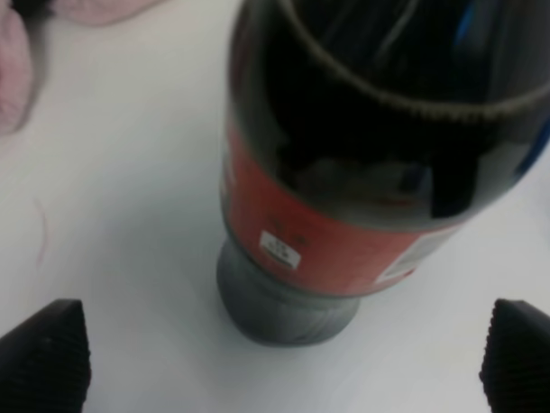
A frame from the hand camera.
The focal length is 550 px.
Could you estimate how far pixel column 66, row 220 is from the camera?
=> 245 millimetres
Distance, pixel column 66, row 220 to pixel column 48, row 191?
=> 16 millimetres
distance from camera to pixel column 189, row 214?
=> 254 millimetres
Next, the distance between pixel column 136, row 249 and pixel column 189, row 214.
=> 29 millimetres
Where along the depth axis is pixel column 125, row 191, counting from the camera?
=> 254 millimetres
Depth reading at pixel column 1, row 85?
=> 246 millimetres
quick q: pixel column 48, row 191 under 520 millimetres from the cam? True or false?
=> true
